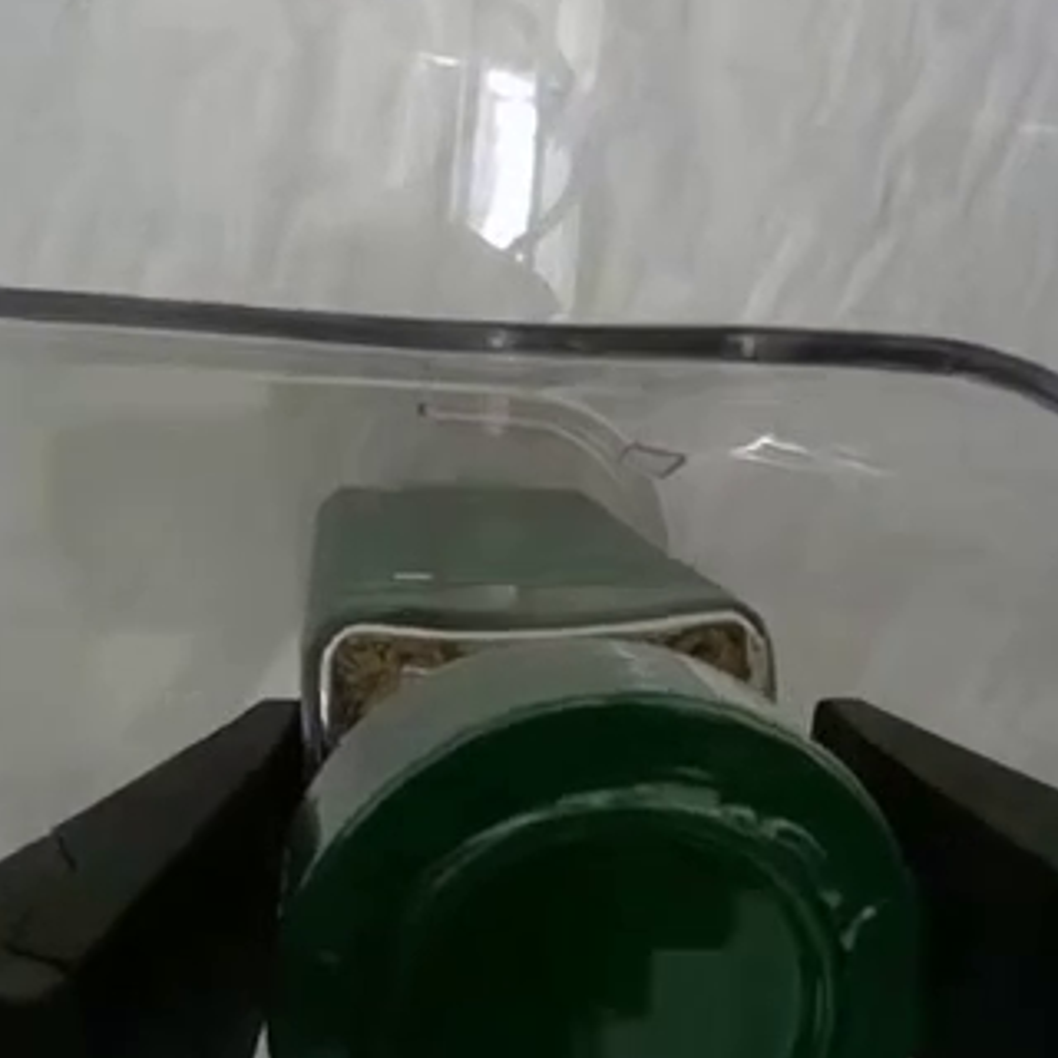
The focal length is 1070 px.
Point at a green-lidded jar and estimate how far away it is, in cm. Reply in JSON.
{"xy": [600, 927], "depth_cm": 7.6}
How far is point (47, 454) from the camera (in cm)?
16.5
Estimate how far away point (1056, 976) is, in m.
0.069
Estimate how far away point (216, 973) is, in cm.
8.1
